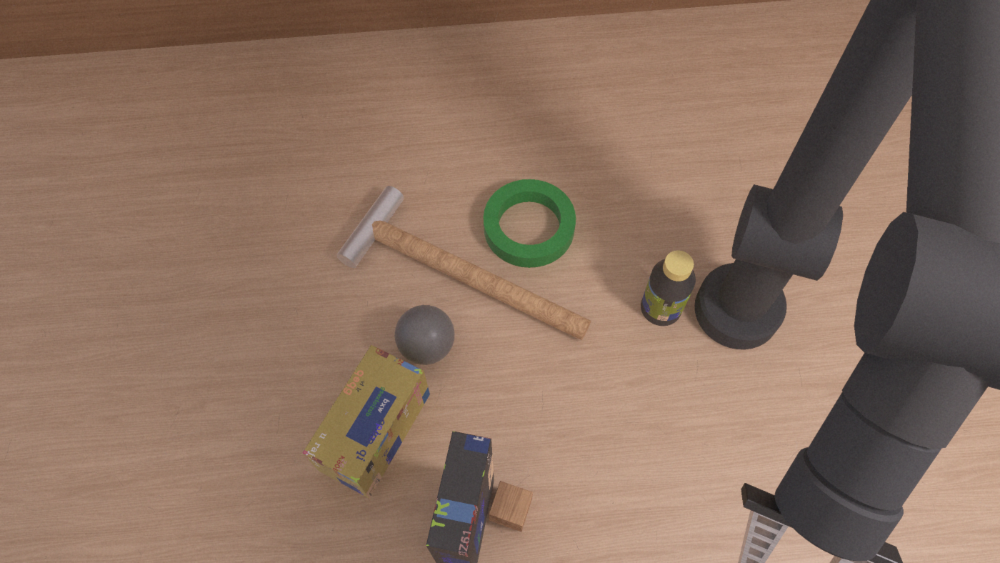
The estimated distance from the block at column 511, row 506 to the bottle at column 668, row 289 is 0.280 meters.
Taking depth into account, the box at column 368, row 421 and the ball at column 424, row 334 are 0.111 meters apart.
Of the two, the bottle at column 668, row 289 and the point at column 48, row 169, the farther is the point at column 48, row 169.
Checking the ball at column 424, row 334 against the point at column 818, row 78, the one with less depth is the ball at column 424, row 334.
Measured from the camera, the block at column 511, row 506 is 0.786 meters away.
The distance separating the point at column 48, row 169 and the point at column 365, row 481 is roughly 0.616 meters.
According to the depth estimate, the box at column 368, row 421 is 0.785 meters from the camera.
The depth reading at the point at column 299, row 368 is 0.892 meters.
